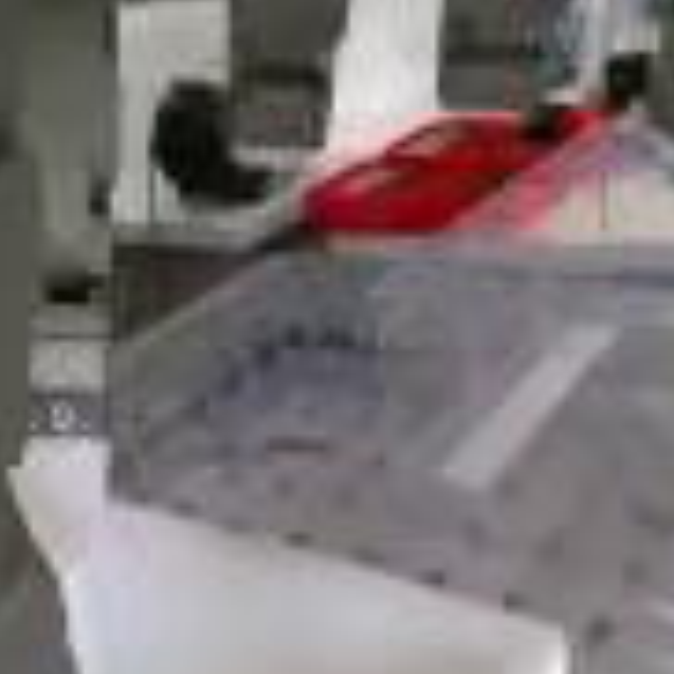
Q1. Quick one: depth of the spot at (248, 448)?
A. 250mm
B. 382mm
C. 164mm
A1. B. 382mm

Q2. Estimate the depth separation of the spot at (388, 225) relative to the spot at (181, 403).
A. 438mm
B. 772mm
C. 249mm
A2. A. 438mm

Q3. Let me know the depth of the spot at (218, 507).
A. 1670mm
B. 581mm
C. 343mm
D. 985mm
A3. C. 343mm

Q4. Which is the closer of the two, the spot at (603, 55) or the spot at (544, 618)?
A. the spot at (544, 618)
B. the spot at (603, 55)
A4. A. the spot at (544, 618)

Q5. How far off is the spot at (633, 62) from whoever took this picture?
A. 1117mm
B. 696mm
A5. A. 1117mm

Q6. Estimate the real-world distance between the spot at (633, 62) and the spot at (544, 618).
A. 614mm
B. 928mm
A6. B. 928mm

